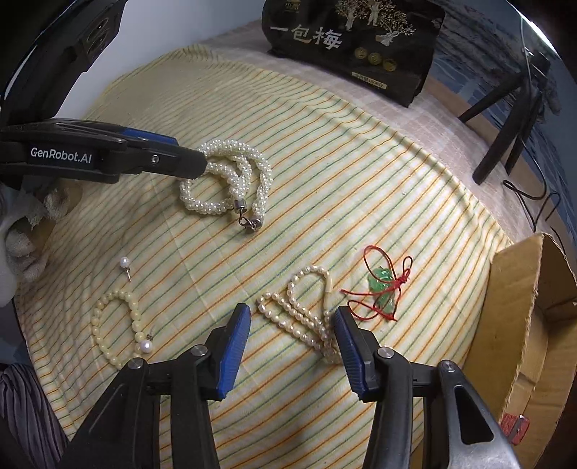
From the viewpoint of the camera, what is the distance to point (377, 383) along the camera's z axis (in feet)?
0.205

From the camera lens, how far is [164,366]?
66 mm

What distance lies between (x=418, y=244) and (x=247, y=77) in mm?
259

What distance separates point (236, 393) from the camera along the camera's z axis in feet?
0.359

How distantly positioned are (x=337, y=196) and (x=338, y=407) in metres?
0.139

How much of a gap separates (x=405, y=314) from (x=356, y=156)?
0.126m

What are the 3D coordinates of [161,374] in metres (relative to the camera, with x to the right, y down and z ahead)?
(-0.047, 0.045, 0.062)

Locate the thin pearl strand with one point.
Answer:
(302,310)

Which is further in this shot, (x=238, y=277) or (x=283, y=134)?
(x=283, y=134)

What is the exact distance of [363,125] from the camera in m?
0.178

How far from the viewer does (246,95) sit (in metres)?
0.191

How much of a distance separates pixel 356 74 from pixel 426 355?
304mm

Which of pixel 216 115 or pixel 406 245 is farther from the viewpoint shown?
pixel 216 115

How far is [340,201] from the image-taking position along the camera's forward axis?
0.494 ft

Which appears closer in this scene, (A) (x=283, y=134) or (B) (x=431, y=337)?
(B) (x=431, y=337)

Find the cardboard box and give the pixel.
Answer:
(519, 310)

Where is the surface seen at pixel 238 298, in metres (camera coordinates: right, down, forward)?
(-0.030, 0.028, 0.128)

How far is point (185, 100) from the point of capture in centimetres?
19.2

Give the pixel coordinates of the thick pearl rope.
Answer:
(239, 184)

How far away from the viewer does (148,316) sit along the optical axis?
0.403ft
